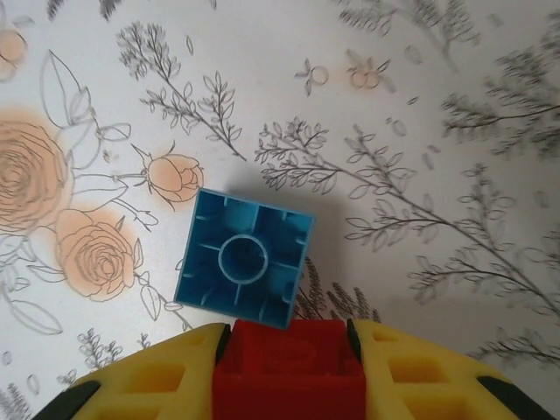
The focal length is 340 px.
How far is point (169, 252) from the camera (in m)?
0.11
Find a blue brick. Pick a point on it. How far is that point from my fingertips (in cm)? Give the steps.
Where the fingertips would meet: pixel (286, 339), depth ≈ 9.3 cm
Blue brick: pixel (241, 269), depth ≈ 9.4 cm
Forward = object depth − fingertip depth = 9.4 − 9.3 = 0.1 cm
Right of the fingertips ≈ -1.2 cm
Down from the fingertips ≈ -1.9 cm
Total distance = √(forward² + right² + down²) = √(0.1² + (-1.2)² + (-1.9)²) = 2.2 cm
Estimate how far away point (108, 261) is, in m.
0.12
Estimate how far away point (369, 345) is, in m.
0.07
